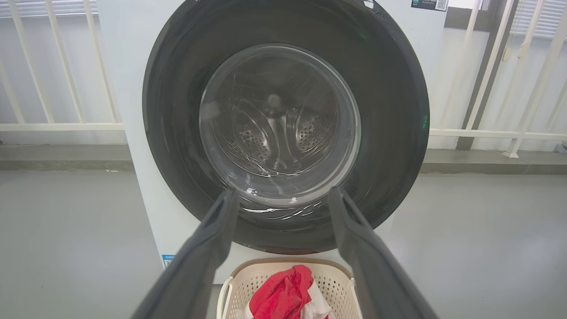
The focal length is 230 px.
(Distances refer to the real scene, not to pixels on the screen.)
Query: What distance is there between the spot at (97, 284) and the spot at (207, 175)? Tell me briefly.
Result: Approximately 55.5 cm.
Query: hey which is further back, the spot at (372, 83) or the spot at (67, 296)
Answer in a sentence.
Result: The spot at (67, 296) is the farther one.
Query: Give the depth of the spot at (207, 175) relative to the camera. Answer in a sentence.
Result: It's roughly 48.6 cm from the lens.
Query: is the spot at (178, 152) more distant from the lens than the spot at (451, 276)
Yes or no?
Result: no
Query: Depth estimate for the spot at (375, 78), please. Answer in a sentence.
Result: I'd estimate 36.6 cm.
